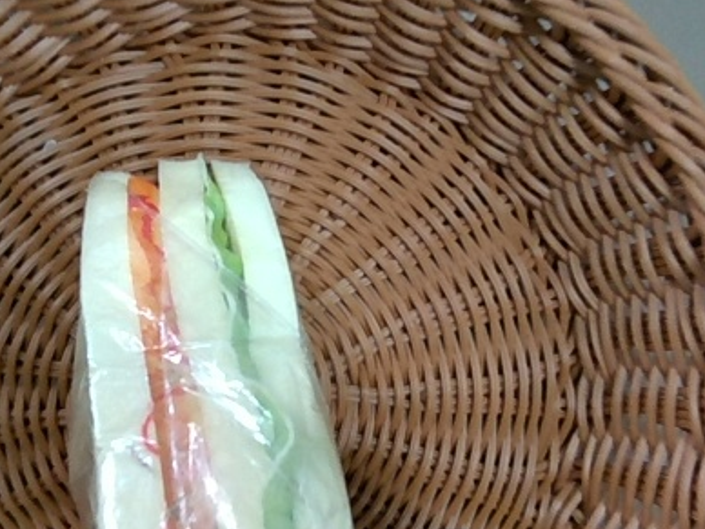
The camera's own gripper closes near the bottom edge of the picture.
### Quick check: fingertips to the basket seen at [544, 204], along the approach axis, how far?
0.060m.

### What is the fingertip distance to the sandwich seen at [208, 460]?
0.032m.

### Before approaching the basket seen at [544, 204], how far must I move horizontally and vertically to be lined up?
0.093m right / 0.068m up.

